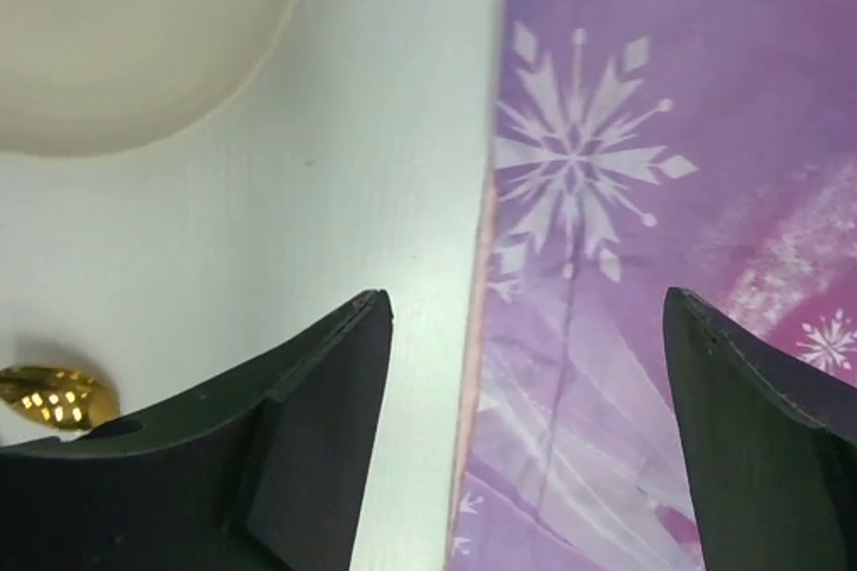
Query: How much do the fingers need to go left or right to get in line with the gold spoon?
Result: 21.6cm left
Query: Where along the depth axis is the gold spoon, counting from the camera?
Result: 30.2cm
